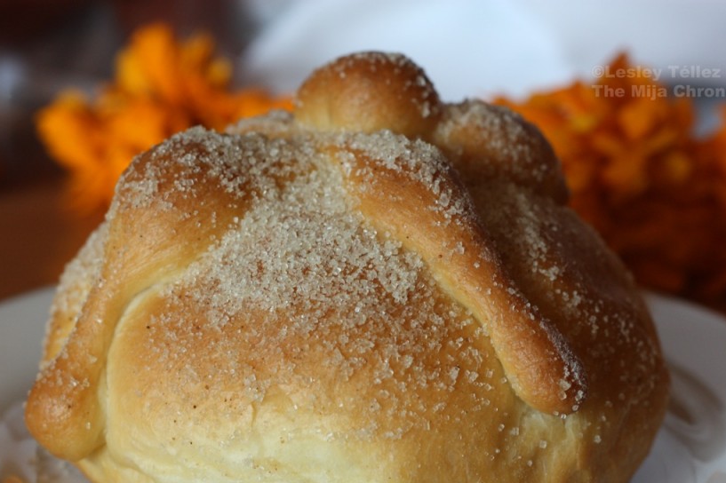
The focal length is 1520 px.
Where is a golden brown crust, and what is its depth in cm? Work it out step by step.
Location: (354, 331)
Edges: (53, 327), (653, 336)
Apparent span = √((653 − 53)² + (336 − 327)²) = 600 px
Actual span ≈ 10.9 cm
Distance = focal length × actual span / apparent span = 1520 × 10.9 / 600 = 27.6 cm
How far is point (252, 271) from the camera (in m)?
0.28
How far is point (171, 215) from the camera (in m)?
0.28
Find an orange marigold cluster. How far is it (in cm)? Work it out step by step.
Location: (142, 109)
Edges: (53, 158), (227, 62)
Apparent span = √((227 − 53)² + (158 − 62)²) = 199 px
Actual span ≈ 5.8 cm
Distance = focal length × actual span / apparent span = 1520 × 5.8 / 199 = 44.3 cm
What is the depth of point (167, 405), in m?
0.27
